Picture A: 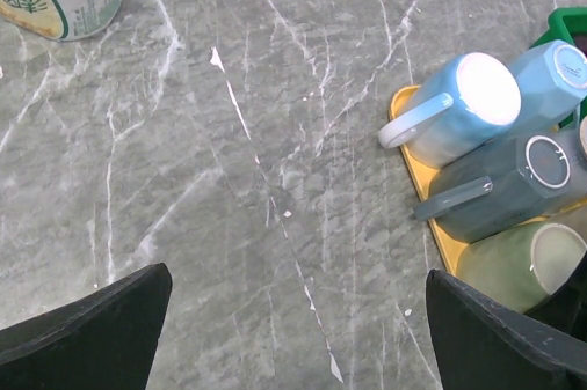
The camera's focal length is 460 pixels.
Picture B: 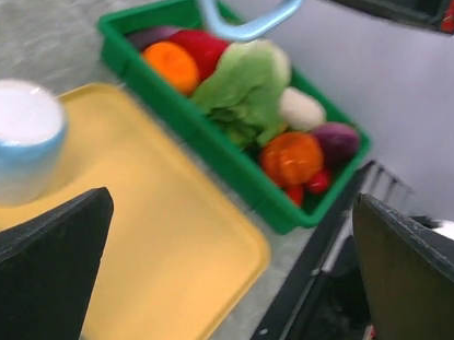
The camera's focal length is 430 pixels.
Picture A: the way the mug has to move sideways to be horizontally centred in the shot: left.
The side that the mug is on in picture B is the left.
